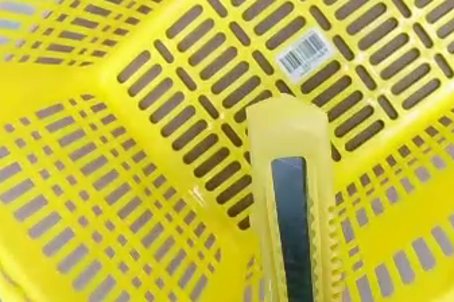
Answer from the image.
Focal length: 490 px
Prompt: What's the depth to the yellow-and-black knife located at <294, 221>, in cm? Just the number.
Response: 12.7

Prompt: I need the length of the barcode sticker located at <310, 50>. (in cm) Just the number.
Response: 3.7

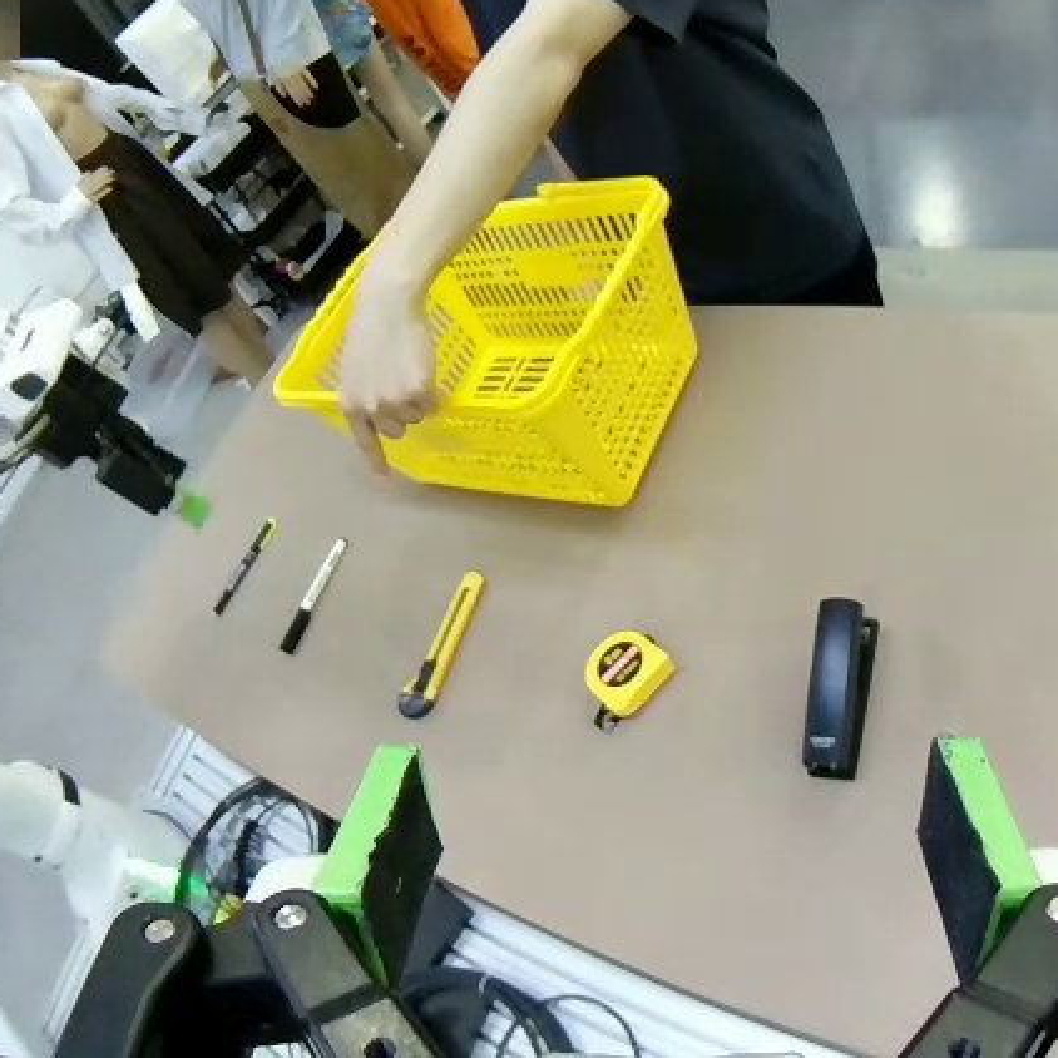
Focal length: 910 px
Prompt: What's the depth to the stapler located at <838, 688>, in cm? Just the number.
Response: 57.4

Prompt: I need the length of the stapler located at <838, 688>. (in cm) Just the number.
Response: 12.0

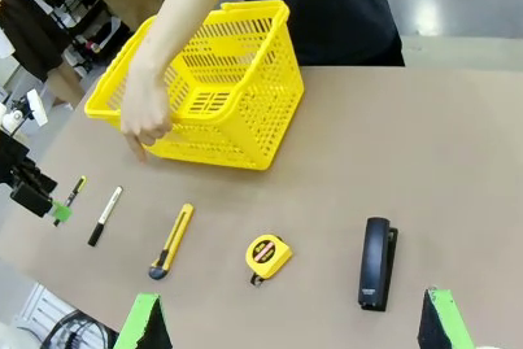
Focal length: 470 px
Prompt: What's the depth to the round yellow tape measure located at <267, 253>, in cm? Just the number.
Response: 67.7

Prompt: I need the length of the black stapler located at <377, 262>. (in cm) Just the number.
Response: 12.0

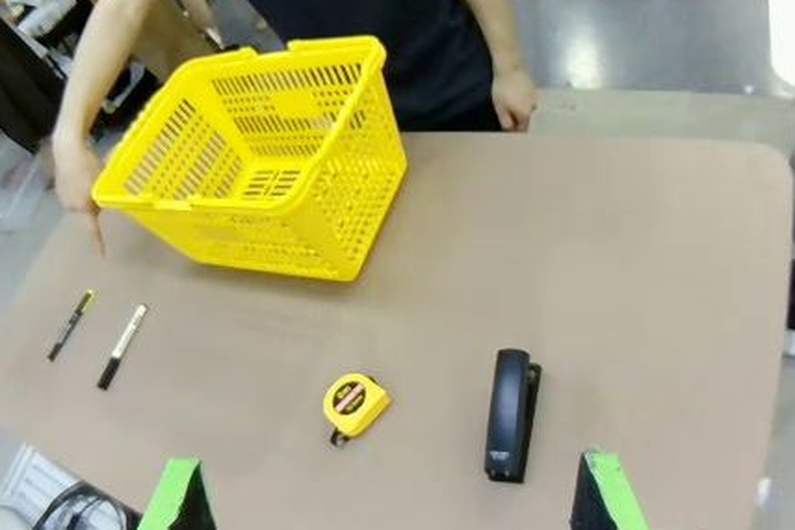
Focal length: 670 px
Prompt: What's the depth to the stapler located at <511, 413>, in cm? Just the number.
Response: 57.4

